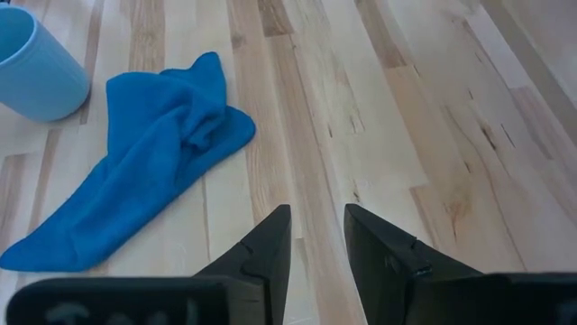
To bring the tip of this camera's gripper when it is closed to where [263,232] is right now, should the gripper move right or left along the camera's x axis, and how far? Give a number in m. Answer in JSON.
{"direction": "left", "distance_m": 0.018}

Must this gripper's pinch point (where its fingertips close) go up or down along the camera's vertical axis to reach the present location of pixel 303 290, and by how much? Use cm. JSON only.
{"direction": "down", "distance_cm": 9.1}

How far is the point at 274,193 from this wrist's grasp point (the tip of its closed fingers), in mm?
186

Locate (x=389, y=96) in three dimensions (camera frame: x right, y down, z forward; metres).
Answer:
(0.116, -0.078, 0.338)

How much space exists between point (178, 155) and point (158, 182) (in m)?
0.03

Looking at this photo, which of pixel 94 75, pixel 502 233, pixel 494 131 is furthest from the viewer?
pixel 94 75

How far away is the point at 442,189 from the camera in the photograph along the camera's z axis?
289mm

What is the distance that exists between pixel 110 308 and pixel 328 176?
270mm

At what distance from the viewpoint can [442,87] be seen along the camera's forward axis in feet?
1.12

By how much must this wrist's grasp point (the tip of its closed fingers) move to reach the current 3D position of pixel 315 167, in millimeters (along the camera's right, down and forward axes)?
(17, -15, 194)

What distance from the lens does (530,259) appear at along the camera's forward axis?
25.7cm

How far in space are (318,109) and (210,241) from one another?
18.2 cm

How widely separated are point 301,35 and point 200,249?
28.9 centimetres

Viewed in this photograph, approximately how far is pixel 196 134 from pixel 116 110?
0.323 ft

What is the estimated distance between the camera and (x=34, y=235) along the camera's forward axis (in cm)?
27.0

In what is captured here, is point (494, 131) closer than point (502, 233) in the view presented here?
No

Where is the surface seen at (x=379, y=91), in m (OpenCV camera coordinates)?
(0.105, -0.084, 0.341)

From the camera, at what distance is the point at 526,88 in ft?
1.09

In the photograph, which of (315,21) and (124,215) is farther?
(315,21)

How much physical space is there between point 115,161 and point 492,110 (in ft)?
1.33

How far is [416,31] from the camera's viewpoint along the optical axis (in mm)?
380

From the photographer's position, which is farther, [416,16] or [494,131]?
[416,16]

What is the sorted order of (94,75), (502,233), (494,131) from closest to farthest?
(502,233)
(494,131)
(94,75)

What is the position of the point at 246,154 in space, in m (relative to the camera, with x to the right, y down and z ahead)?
(-0.045, -0.010, 0.312)

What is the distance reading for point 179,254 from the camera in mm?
271

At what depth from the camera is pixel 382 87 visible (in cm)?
34.3

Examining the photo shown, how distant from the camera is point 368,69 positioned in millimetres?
355
